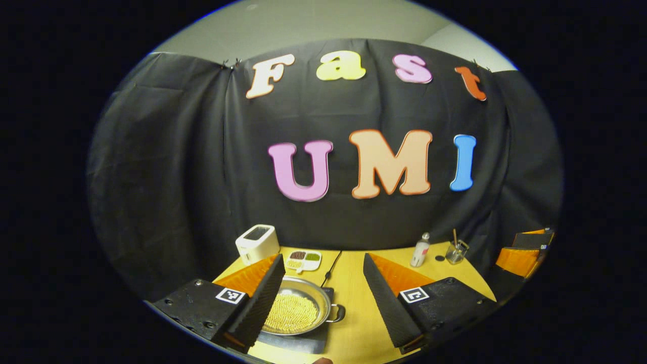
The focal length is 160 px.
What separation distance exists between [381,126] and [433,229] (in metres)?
0.629

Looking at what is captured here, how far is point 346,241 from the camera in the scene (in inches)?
29.32

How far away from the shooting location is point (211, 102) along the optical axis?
2.024 feet

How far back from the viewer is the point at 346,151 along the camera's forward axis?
657mm

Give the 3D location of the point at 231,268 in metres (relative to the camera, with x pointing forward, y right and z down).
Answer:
(0.554, -0.429, 0.432)

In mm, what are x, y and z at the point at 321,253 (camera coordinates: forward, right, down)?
(729, -17, 380)

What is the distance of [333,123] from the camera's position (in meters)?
0.640

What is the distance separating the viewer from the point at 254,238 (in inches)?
24.00

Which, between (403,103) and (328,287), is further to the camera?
(403,103)

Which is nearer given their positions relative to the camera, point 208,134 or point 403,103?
point 403,103

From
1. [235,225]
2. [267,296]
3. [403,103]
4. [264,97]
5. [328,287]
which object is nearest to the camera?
[267,296]

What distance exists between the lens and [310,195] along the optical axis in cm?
72.0

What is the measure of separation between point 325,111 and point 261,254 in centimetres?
74.5

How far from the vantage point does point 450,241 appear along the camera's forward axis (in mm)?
659

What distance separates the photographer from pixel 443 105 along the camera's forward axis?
1.636ft

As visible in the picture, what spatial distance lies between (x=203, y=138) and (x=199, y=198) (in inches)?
14.01

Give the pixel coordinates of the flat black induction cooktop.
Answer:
(303, 341)

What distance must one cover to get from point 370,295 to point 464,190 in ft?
2.256

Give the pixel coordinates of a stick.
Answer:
[455,237]
